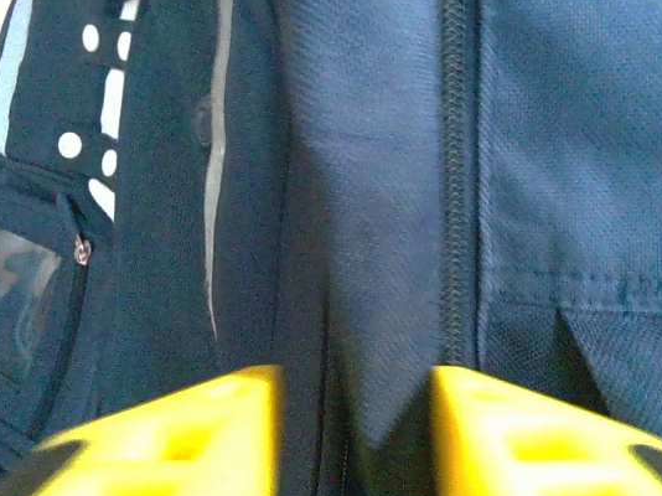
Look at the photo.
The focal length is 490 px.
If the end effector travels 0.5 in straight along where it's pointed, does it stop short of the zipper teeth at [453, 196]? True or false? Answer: True.
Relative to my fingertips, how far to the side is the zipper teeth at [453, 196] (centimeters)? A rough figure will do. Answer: Right: 2 cm.
